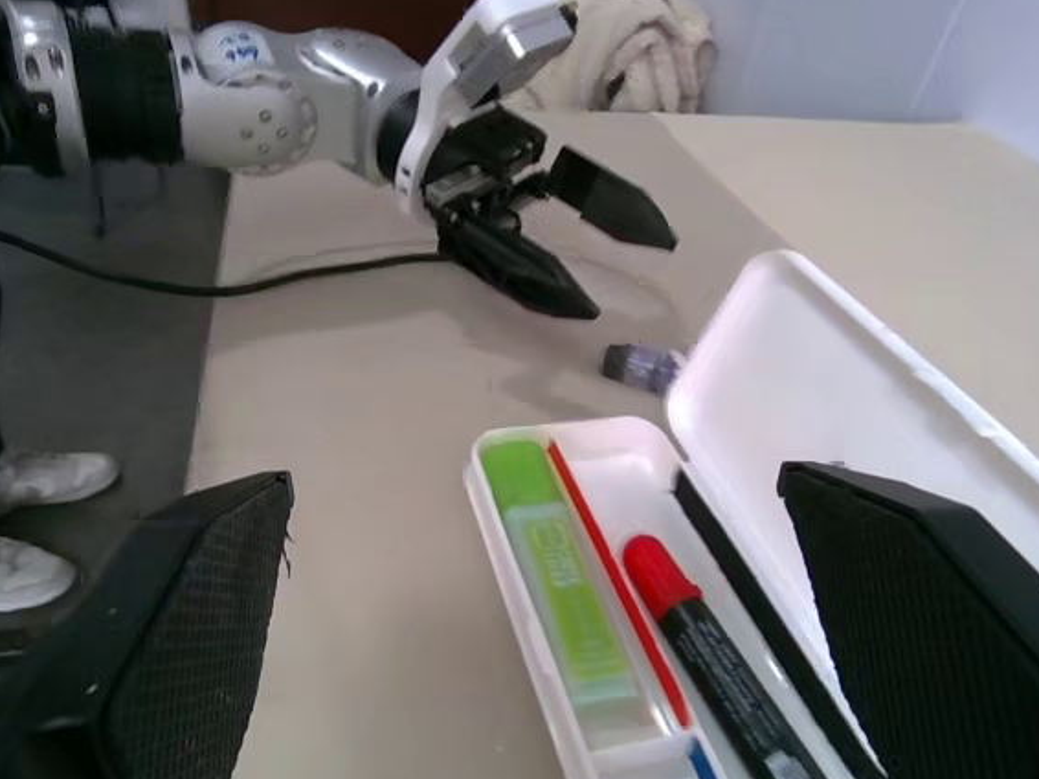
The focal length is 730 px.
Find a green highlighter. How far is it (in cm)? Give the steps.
Location: (538, 519)
Endpoints: (529, 583), (584, 563)
Size in pixels = √((584 - 529)² + (583 - 563)²) = 59 px
Physical size ≈ 2.1 cm
Distance from the camera = focal length × physical size / size in pixels = 730 × 2.1 / 59 = 26.0 cm
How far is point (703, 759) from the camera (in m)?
0.22
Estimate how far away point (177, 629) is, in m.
0.07
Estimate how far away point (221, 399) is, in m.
0.34
